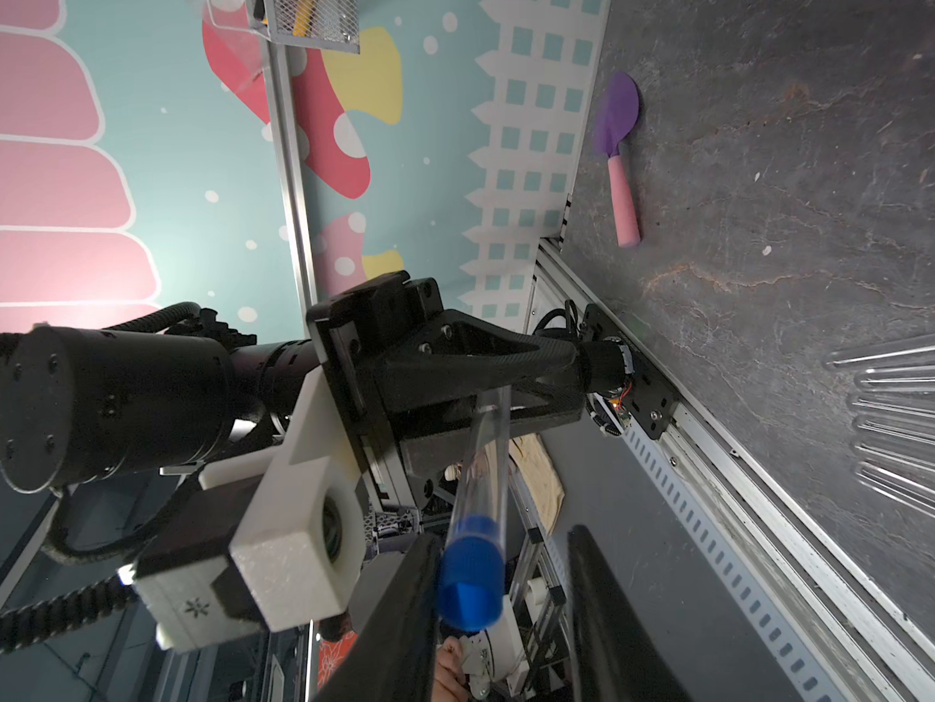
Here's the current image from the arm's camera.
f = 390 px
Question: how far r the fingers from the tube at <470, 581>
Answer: It measures 1.4 cm.

